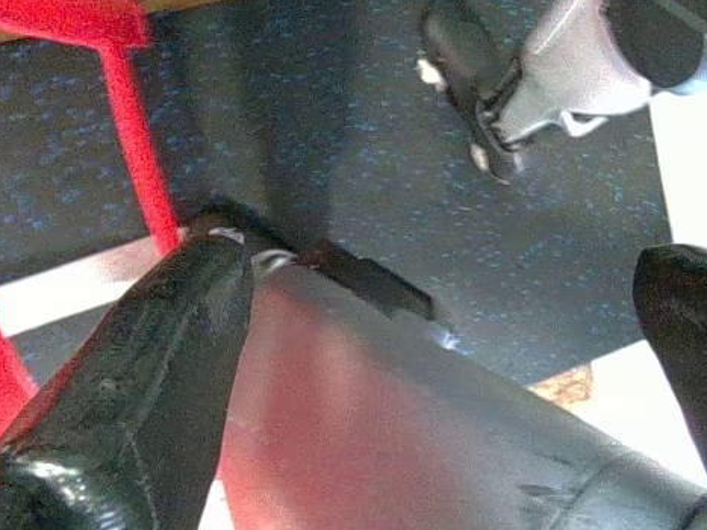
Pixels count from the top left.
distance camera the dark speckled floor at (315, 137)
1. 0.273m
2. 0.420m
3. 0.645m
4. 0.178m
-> 3
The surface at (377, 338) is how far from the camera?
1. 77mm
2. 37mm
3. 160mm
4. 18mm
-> 3
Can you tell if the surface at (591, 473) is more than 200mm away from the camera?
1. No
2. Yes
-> 1
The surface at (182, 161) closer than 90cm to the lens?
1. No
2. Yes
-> 2
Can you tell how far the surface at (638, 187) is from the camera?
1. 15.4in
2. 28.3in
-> 2
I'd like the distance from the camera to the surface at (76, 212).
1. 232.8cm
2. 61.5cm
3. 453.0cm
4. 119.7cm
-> 2
